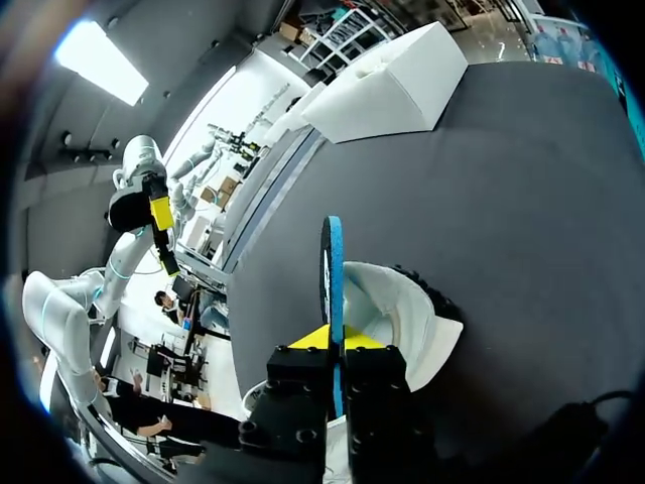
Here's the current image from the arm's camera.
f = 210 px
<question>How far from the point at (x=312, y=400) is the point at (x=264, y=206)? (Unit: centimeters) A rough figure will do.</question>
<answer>Somewhere around 108 cm.</answer>
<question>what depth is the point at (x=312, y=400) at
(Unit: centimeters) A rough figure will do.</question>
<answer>It's about 6 cm away.</answer>
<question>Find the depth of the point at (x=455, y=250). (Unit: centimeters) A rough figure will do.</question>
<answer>The depth is 20 cm.</answer>
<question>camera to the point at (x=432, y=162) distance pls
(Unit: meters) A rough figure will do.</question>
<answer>I'd estimate 0.28 m.</answer>
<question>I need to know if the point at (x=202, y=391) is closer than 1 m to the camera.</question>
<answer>no</answer>
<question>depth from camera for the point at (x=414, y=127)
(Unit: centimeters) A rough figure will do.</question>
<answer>Approximately 33 cm.</answer>
